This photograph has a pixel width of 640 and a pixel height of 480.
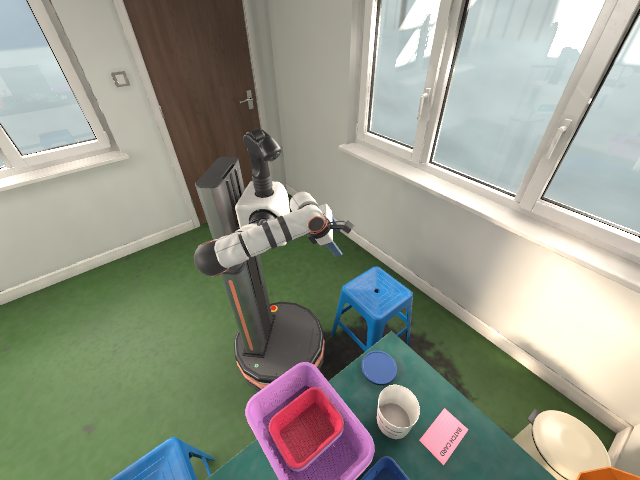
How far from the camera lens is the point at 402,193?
1.991 m

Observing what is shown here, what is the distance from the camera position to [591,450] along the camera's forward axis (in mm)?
1115

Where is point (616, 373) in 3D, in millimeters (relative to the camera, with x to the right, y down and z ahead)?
(1371, 617, 1390)

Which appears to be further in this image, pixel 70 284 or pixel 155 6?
pixel 70 284

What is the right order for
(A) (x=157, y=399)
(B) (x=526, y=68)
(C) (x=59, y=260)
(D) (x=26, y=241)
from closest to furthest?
(A) (x=157, y=399) < (D) (x=26, y=241) < (C) (x=59, y=260) < (B) (x=526, y=68)

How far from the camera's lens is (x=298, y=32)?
2155 millimetres

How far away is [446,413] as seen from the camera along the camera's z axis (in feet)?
2.911

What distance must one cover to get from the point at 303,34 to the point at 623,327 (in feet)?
8.069

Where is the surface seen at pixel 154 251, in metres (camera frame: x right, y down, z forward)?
(-1.439, 0.100, 2.614)

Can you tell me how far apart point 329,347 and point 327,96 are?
1.744 meters

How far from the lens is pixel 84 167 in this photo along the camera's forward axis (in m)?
2.053

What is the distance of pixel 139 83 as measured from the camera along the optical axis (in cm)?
205.7

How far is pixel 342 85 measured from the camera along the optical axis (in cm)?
202.4

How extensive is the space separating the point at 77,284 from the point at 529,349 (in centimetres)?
314.8

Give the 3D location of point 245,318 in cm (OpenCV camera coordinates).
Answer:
(-34.2, 36.0, 138.0)

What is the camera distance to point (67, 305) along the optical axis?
2178 mm

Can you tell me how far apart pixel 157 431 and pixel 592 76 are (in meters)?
2.456

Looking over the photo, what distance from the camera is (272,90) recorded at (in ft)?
8.739

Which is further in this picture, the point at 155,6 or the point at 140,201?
the point at 140,201

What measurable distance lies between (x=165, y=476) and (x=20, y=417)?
121.8 cm

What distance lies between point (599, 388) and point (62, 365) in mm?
2960

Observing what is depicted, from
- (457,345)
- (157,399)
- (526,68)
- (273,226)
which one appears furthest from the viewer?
(526,68)

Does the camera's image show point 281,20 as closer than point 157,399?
No
